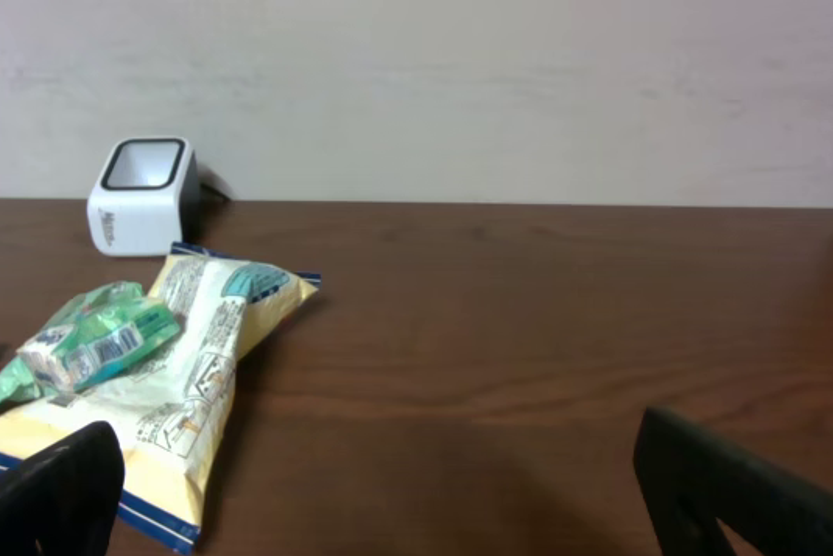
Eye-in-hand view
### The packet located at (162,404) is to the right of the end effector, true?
no

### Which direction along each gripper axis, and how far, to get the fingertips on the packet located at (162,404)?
left: 0.111 metres; down: 0.103 metres; forward: 0.145 metres

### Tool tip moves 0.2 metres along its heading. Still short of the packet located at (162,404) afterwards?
no

